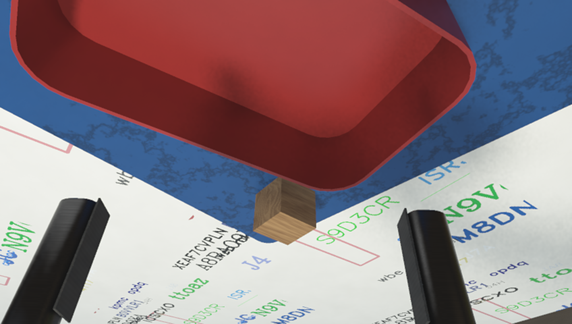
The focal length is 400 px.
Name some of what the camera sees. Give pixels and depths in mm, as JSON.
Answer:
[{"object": "cube", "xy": [284, 211], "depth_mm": 319}, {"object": "bin", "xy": [258, 74], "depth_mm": 258}]

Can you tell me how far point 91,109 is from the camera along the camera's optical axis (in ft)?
0.943

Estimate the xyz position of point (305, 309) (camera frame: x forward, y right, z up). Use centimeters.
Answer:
(58.3, 2.8, -21.6)

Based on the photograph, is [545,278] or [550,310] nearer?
[545,278]

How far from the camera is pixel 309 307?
1.892ft

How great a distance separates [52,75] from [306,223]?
207mm

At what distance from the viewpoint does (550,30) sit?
234 millimetres

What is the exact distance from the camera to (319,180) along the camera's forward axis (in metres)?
0.274

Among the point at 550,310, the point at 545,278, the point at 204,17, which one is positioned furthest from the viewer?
the point at 550,310

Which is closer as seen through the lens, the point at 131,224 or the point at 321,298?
the point at 131,224

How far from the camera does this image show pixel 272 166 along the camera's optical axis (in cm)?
26.0

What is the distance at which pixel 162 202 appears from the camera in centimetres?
38.0

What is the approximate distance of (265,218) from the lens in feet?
1.085

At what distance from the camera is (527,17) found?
0.228 meters

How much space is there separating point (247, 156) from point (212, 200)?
0.438 ft

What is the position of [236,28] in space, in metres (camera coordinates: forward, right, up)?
(0.234, -0.029, 0.078)

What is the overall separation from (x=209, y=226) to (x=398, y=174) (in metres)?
0.198

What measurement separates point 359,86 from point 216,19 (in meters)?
0.101
